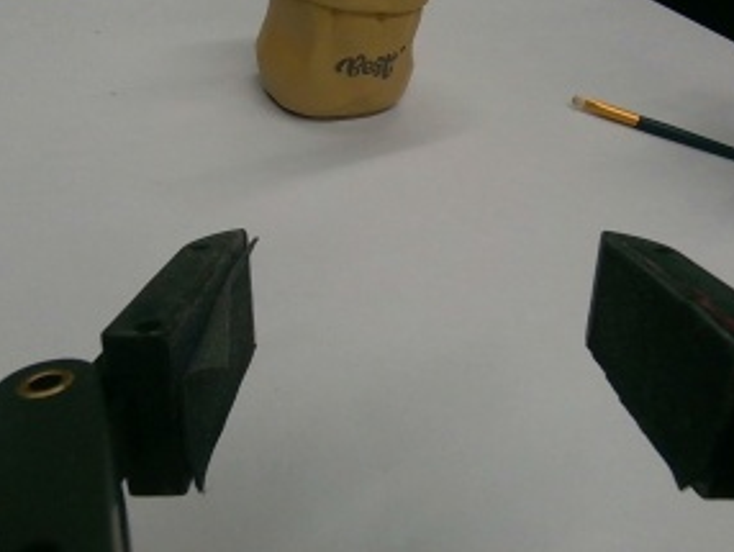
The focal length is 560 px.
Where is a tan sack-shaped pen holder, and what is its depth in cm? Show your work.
Location: (340, 24)
Opposite edges: (268, 11), (414, 37)
Apparent size = √((414 − 268)² + (37 − 11)²) = 148 px
Actual size ≈ 7.4 cm
Distance from the camera = focal length × actual size / apparent size = 560 × 7.4 / 148 = 28.0 cm
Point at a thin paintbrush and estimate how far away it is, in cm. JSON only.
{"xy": [599, 109], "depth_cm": 36.1}
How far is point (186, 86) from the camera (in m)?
0.297
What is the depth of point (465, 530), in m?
0.161
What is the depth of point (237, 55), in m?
0.331
